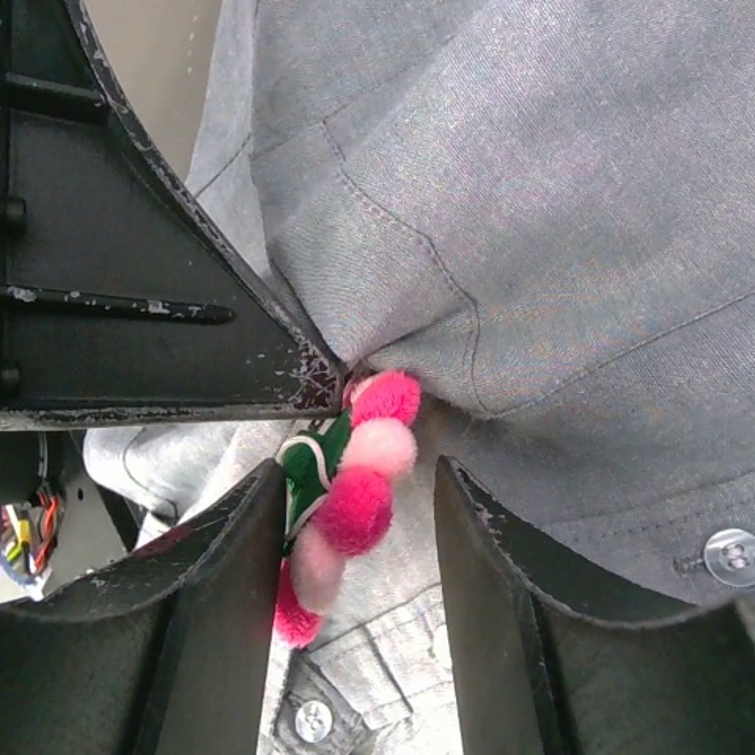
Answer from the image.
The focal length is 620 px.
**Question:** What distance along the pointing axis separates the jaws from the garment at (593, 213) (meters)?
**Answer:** 0.037 metres

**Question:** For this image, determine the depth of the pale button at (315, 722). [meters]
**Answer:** 0.199 metres

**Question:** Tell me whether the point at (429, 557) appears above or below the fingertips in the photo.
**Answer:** below

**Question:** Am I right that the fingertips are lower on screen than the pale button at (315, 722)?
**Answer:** no

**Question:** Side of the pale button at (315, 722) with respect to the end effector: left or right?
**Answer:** left

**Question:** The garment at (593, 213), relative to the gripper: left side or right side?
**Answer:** right

